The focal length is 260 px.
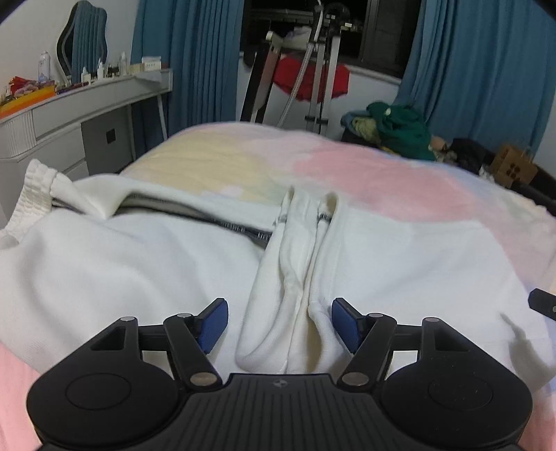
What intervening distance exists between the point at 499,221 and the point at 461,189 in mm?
130

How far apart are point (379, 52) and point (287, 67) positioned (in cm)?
83.7

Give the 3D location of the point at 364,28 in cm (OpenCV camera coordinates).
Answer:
(59.7, -151.8, 129.6)

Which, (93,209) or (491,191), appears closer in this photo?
(93,209)

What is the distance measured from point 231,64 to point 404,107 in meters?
1.167

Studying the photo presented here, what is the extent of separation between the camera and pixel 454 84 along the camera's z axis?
1245 mm

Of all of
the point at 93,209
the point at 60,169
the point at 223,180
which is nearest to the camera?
the point at 93,209

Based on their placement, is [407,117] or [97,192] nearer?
[97,192]

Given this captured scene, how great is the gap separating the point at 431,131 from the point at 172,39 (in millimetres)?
1957

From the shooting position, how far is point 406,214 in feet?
1.394

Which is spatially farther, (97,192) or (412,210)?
(412,210)

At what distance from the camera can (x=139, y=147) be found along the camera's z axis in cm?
182.7

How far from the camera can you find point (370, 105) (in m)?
1.359

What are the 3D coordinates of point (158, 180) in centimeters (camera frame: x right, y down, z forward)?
(-20.2, -10.6, 39.6)

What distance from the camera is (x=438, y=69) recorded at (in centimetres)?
120.5

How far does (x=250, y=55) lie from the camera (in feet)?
4.811

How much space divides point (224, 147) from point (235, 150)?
2.6cm

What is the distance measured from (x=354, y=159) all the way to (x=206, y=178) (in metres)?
0.329

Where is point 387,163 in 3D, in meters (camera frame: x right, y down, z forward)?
(0.258, -0.191, 0.566)

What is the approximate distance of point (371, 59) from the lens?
56.42 inches

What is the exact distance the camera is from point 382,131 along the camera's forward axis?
1.218 m

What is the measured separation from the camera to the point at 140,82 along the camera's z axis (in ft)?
3.818

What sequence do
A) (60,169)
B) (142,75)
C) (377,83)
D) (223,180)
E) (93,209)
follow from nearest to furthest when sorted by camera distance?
(93,209) → (223,180) → (60,169) → (142,75) → (377,83)
